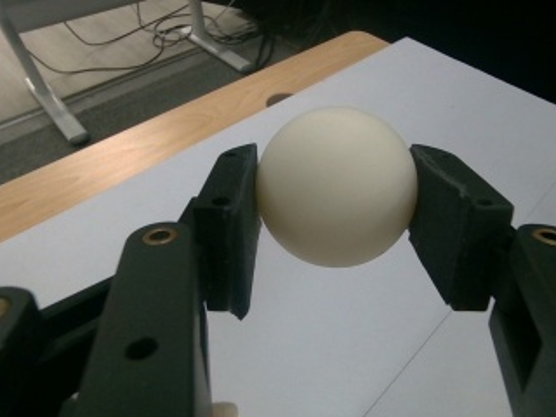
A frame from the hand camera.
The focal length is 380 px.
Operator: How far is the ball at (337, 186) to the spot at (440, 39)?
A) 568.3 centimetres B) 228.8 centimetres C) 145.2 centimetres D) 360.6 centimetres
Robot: C
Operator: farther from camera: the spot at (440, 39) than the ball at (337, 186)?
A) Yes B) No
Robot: A
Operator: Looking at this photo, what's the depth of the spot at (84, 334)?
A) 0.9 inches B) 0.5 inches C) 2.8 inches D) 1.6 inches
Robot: C
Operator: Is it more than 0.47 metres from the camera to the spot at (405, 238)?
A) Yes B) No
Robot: B
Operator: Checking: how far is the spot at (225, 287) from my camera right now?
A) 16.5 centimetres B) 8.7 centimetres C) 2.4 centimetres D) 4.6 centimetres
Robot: B
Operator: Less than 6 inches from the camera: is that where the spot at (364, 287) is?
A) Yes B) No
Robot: B
